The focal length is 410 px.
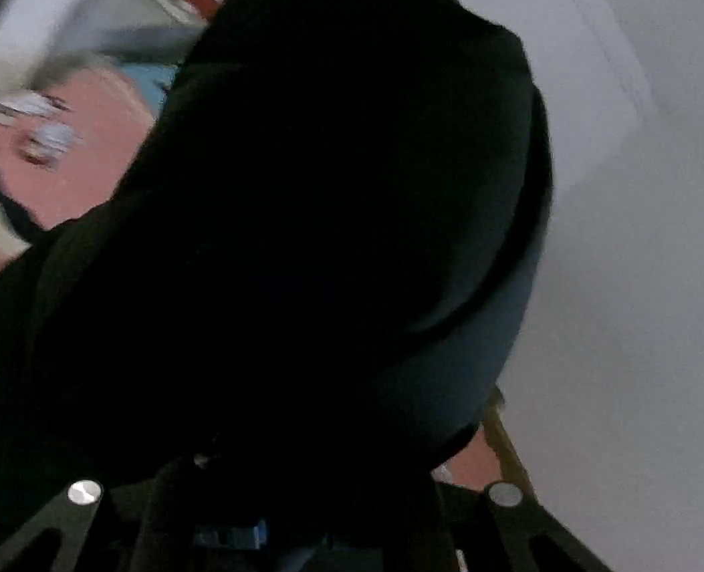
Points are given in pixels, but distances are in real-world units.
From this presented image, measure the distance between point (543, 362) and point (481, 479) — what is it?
21.20 inches

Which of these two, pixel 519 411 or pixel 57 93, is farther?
pixel 519 411

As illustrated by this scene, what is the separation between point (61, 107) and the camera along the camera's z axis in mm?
524

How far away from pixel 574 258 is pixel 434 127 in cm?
174.9

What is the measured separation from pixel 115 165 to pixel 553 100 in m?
1.829

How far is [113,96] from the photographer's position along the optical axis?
69.6 centimetres

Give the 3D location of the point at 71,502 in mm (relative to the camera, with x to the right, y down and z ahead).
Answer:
(-56, 46, 61)

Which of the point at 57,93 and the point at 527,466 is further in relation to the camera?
the point at 527,466

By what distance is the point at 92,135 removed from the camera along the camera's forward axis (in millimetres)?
560

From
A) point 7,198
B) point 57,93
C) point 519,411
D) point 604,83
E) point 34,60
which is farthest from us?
point 604,83

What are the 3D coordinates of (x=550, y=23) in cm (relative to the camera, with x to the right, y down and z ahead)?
(94.6, -115.1, 142.0)

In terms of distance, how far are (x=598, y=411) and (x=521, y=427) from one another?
27.6 centimetres

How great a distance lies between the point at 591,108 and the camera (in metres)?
1.633

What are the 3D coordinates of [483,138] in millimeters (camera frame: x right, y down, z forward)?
(25, -27, 71)

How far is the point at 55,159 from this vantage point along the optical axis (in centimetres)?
44.4

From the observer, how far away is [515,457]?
1.171m

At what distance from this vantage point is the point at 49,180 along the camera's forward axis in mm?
417

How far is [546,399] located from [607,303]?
0.414 metres

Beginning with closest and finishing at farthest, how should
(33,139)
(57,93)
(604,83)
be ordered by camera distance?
(33,139) < (57,93) < (604,83)

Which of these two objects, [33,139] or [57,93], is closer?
[33,139]

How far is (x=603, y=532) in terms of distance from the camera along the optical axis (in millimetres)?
798

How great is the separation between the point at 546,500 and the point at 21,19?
2065mm

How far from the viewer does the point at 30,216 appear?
0.360m
